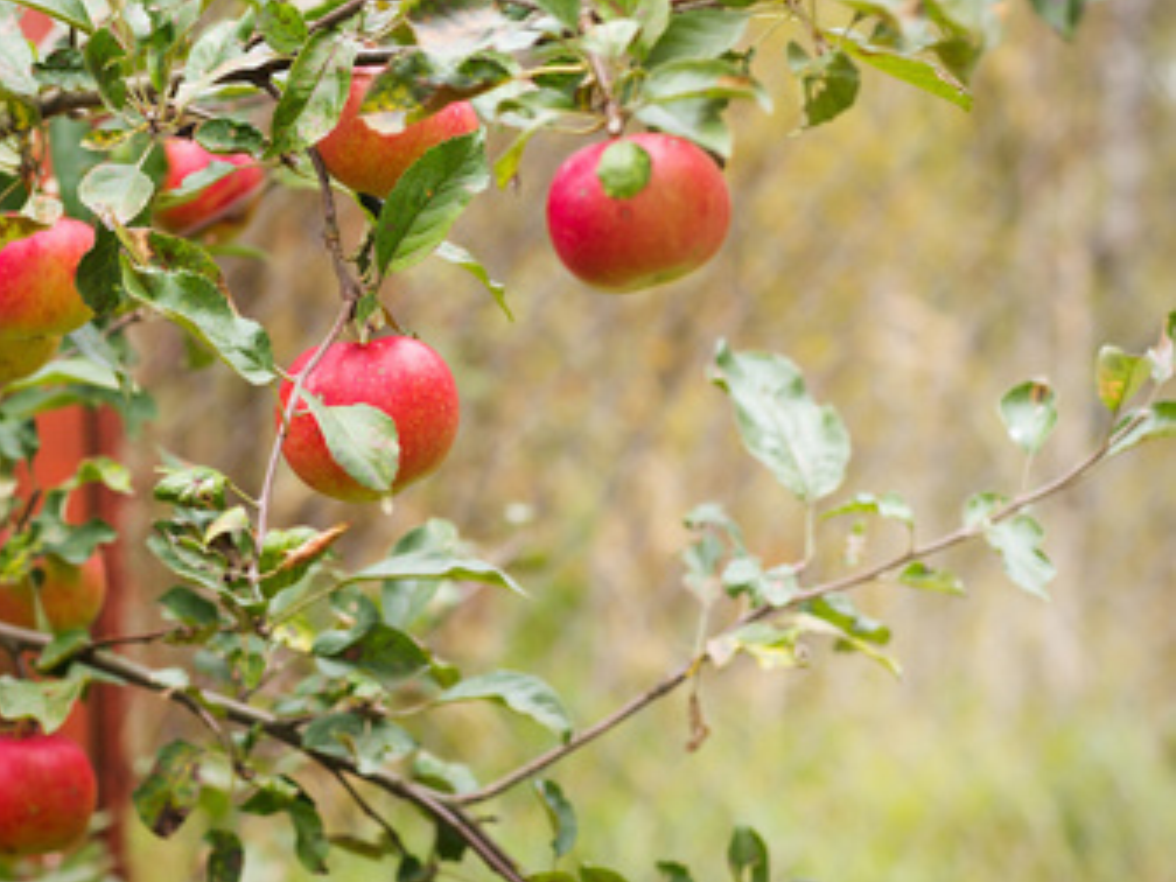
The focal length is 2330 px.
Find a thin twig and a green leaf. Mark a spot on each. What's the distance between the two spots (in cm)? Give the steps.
Thin twig: pixel (761, 614), depth ≈ 113.6 cm
Green leaf: pixel (435, 568), depth ≈ 94.6 cm
Offset in the image plane ≈ 16.7 cm
Depth offset = 113.6 - 94.6 = 19.0 cm
Straight-line distance = √(offset in the image plane² + depth offset²) = √(16.7² + 19.0²) = 25.3 cm
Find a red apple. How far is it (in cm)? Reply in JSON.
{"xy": [638, 218], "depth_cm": 88.6}
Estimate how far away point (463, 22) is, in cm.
81.6
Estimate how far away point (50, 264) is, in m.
0.952
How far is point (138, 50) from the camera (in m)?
0.876
